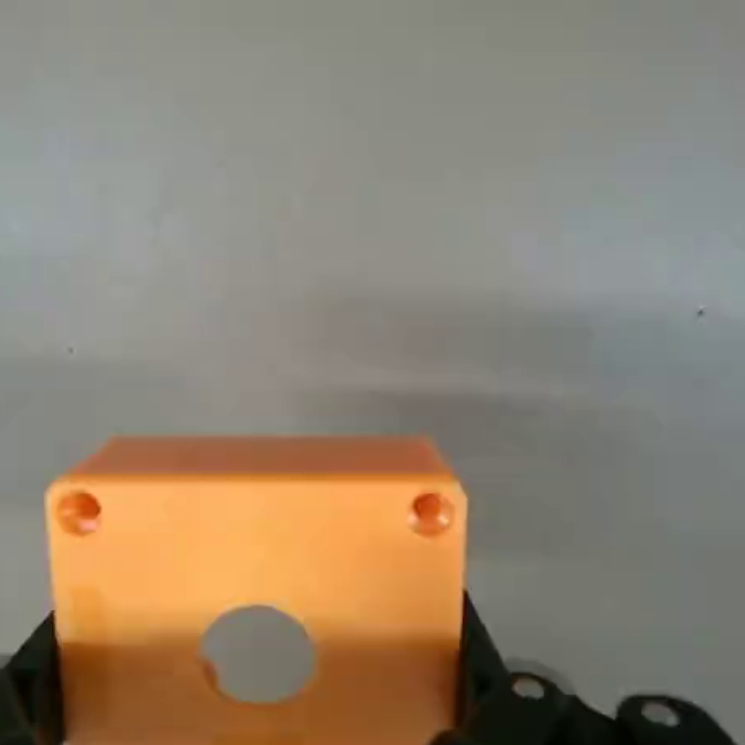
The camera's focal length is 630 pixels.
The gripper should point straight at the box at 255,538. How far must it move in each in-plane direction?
Left 0 mm; up 30 mm.
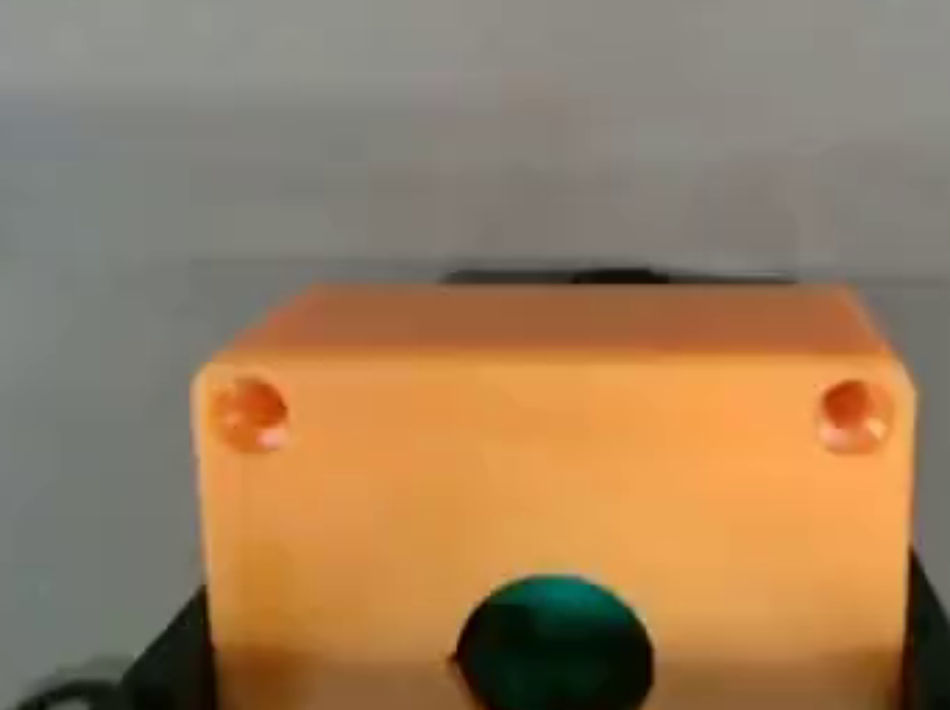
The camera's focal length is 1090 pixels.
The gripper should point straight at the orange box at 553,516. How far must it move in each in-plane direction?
Left 0 mm; up 24 mm.
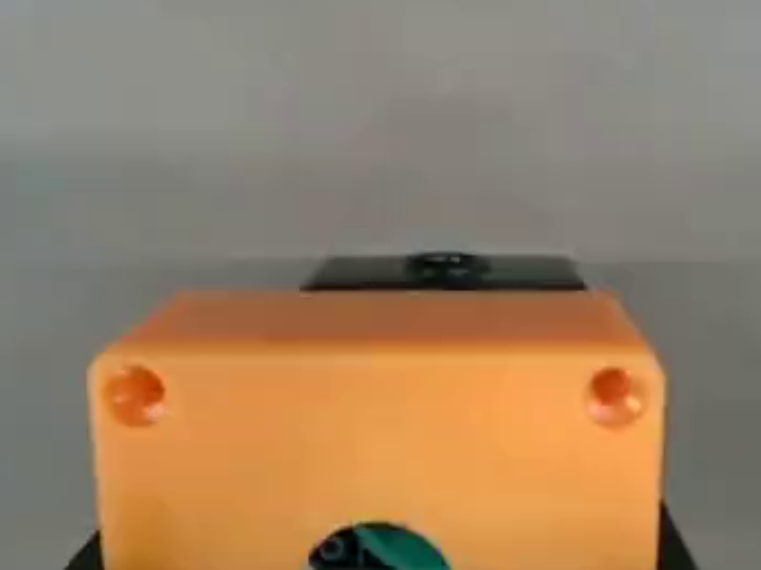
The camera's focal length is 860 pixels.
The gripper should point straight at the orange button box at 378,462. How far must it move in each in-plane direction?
Left 0 mm; up 26 mm.
